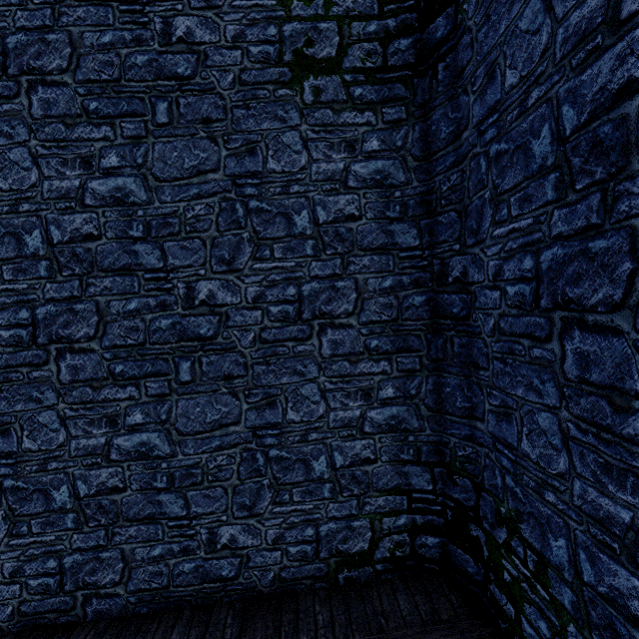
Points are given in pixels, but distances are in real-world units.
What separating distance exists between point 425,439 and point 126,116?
237 inches

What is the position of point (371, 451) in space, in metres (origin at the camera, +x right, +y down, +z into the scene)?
(0.76, 1.92, 4.65)

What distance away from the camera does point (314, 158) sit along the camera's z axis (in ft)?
14.5

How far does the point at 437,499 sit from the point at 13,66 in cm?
811

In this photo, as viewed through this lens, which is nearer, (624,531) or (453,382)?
(624,531)

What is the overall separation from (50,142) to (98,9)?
1821 mm

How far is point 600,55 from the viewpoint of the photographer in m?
2.14

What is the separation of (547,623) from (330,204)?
16.8ft

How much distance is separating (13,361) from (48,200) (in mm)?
2176

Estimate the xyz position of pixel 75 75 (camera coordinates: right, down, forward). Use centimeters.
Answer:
(-316, -316, 414)

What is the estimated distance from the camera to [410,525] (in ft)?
15.6

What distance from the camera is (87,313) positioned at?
427 cm

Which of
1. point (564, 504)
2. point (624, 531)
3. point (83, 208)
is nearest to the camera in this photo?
point (624, 531)

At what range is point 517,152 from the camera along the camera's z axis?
297 cm

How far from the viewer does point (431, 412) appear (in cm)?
457

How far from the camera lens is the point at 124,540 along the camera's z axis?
442cm

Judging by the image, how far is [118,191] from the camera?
4.23 meters

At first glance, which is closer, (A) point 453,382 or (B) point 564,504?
(B) point 564,504

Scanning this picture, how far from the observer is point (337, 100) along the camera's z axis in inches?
174

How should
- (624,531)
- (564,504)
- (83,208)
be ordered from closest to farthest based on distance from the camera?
(624,531) < (564,504) < (83,208)

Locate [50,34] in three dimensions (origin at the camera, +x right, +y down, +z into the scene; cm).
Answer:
(-345, -366, 410)

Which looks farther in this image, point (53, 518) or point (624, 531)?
point (53, 518)

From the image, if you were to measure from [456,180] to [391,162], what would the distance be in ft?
3.17
